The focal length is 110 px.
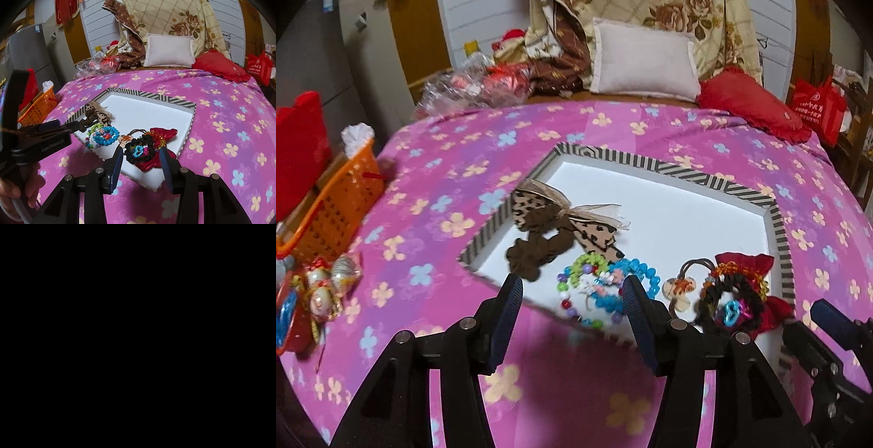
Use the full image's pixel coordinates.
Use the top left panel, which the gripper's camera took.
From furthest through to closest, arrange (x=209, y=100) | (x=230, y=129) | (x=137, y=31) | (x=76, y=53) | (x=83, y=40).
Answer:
(x=76, y=53)
(x=83, y=40)
(x=137, y=31)
(x=209, y=100)
(x=230, y=129)

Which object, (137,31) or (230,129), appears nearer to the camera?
(230,129)

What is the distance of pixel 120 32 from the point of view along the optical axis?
0.824 m

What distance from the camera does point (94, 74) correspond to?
0.809 metres

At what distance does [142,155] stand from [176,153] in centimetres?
6.9

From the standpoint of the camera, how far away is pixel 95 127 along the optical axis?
0.917ft

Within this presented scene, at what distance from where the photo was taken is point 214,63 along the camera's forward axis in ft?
1.647

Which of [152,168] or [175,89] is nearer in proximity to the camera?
[152,168]

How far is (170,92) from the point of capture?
1.255 ft

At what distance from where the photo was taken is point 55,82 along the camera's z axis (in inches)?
43.34

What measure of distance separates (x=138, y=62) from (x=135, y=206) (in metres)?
0.899

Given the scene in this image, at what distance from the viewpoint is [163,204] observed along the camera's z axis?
123 mm

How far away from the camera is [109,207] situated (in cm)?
12.8

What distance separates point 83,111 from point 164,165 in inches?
13.23

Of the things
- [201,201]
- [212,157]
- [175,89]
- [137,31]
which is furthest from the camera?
[137,31]

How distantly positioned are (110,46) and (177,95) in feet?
3.188

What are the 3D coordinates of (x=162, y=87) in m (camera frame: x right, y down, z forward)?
(0.096, -0.099, 0.420)

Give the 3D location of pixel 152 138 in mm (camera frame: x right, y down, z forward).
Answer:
(29, 51, 204)

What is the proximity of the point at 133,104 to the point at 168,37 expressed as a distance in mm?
800

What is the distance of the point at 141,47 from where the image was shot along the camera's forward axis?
82.2 centimetres

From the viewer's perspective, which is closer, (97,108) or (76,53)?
(97,108)

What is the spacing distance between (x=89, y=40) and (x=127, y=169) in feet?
4.547

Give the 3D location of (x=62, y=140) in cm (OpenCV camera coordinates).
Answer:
(-9.2, 3.2, 10.5)
